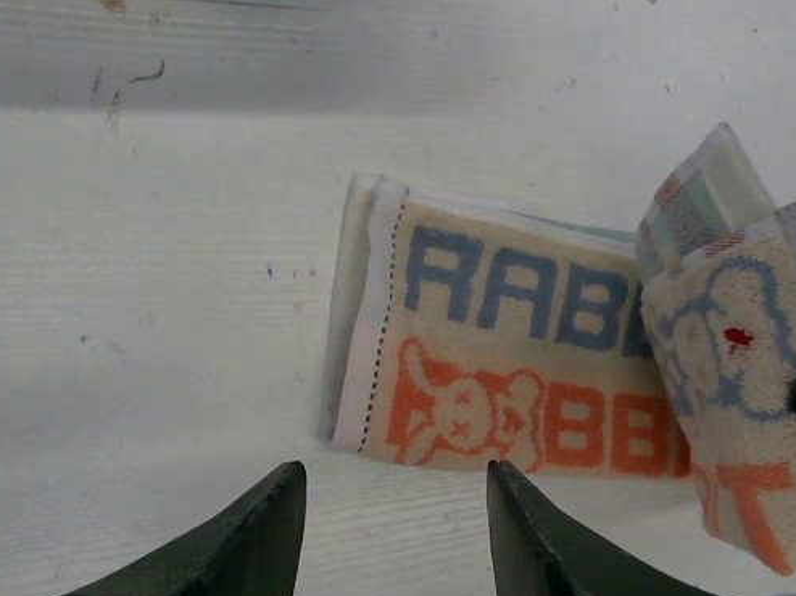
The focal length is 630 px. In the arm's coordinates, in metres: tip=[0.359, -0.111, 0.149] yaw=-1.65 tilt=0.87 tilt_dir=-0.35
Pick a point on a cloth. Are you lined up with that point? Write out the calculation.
Cloth: at (489, 342)
Going straight down, the gripper lands at: (314, 414)
Gap right in the image ≈ 0.082 m
Gap up in the image ≈ 0.033 m
Image right, in the arm's axes = (cos(yaw), sin(yaw)) = (cos(-1.65), sin(-1.65)) = (-0.079, -0.997)
Image up, in the arm's axes = (-sin(yaw), cos(yaw)) = (0.997, -0.079)
Move = gap right × image right + gap up × image up = 0.082 × (-0.079, -0.997) + 0.033 × (0.997, -0.079) = (0.026, -0.084) m
Goal = tip + move = (0.359, -0.111) + (0.026, -0.084) = (0.385, -0.195) m
Length of the move = √(0.026² + (-0.084)²) = 0.088 m
Lined up (within 0.02 m)? 0.088 ≥ 0.02, so no
